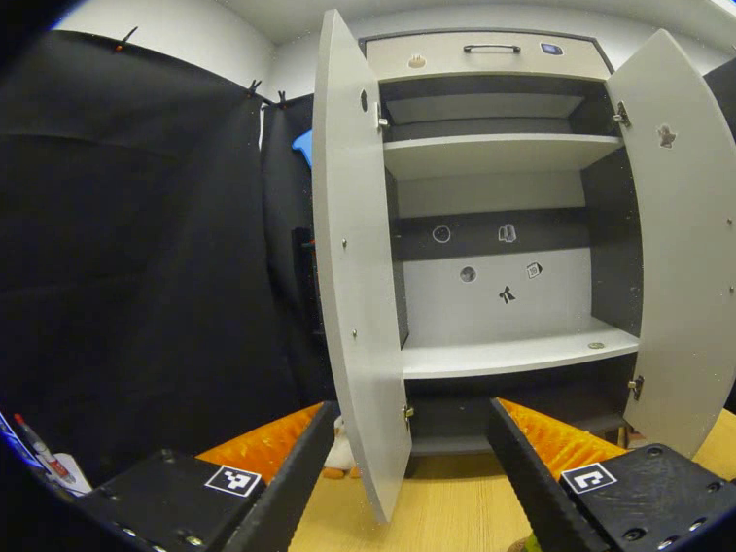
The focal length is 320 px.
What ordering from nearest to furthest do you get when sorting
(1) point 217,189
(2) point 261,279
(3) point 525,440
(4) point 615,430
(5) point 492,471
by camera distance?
(3) point 525,440, (4) point 615,430, (5) point 492,471, (1) point 217,189, (2) point 261,279

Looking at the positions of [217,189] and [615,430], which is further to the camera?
[217,189]

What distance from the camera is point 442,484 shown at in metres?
0.51

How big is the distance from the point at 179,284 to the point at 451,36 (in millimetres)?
953

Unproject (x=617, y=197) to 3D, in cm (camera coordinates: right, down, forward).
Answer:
(49.7, -18.0, 45.8)

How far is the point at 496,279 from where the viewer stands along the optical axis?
701mm

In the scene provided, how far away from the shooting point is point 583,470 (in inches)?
2.44

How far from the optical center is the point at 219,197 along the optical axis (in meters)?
0.90

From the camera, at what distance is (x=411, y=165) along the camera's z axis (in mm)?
602

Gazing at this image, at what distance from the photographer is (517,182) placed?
2.170ft

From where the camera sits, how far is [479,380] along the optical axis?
2.315ft

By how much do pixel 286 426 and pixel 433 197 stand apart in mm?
680

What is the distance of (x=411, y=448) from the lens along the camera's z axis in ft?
1.66

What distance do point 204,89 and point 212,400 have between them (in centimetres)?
113.2

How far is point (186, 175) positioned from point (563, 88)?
1.01 meters

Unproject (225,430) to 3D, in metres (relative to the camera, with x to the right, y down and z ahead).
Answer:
(-0.479, 0.557, 0.812)

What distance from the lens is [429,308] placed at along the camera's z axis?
2.443 ft

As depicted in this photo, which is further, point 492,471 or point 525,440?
point 492,471

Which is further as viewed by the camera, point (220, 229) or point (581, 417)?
point (220, 229)

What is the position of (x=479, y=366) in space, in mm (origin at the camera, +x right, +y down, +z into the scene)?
(180, 173, 469)

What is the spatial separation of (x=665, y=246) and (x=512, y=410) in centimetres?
45.1

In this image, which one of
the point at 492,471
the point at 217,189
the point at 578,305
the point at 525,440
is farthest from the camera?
the point at 217,189

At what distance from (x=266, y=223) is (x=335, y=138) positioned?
36.17 inches
